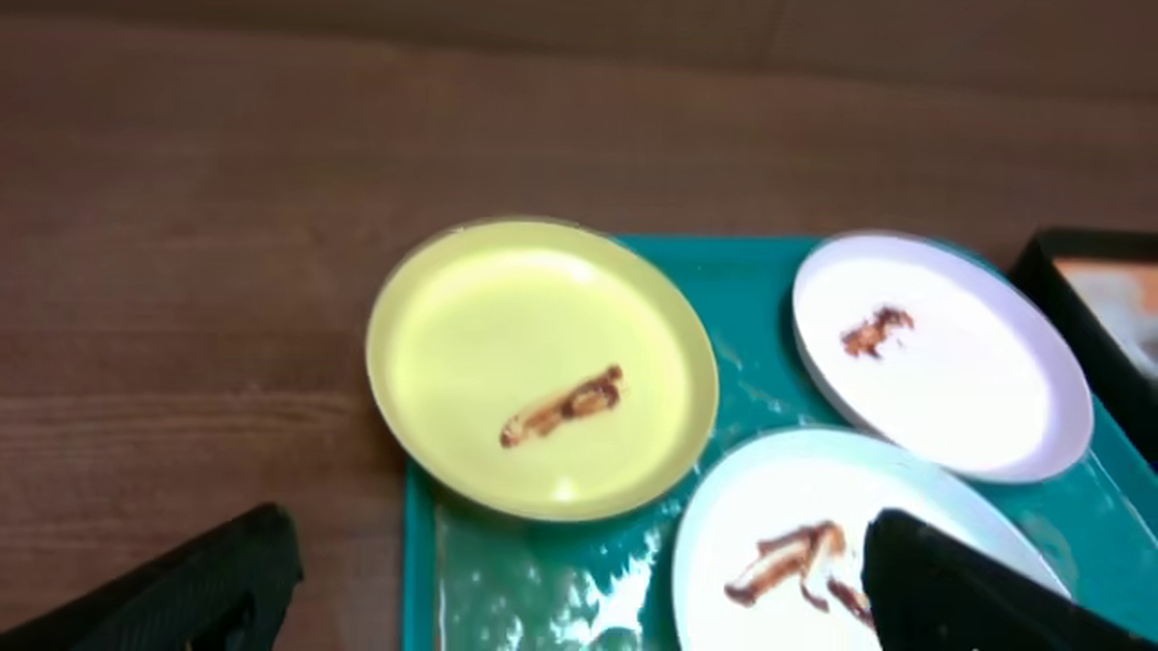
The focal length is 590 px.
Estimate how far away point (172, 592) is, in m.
0.067
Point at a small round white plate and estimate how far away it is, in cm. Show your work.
Position in the image: (970, 389)
Edge pixels: (794, 285), (1092, 429)
Span in the image = sqrt((1092 - 794)^2 + (429 - 285)^2) = 331 px
Physical span ≈ 19.0 cm
Distance = focal length * physical span / span in the image = 590 * 19.0 / 331 = 33.9 cm
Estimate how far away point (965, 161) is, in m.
0.538
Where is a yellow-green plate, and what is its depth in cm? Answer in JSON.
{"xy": [520, 304], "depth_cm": 34.6}
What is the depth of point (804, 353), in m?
0.352
